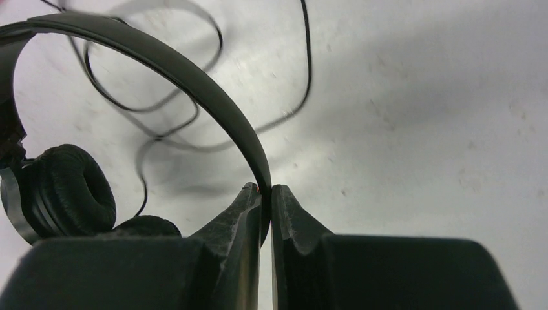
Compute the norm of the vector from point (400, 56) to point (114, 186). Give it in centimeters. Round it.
Approximately 29 cm.
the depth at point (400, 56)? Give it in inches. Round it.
Approximately 8 in.
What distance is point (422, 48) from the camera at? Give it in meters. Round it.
Approximately 0.19 m.
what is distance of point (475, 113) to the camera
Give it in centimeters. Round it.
Approximately 19 cm.
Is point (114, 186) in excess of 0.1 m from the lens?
Yes.
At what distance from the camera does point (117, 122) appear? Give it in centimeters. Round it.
Approximately 26 cm.
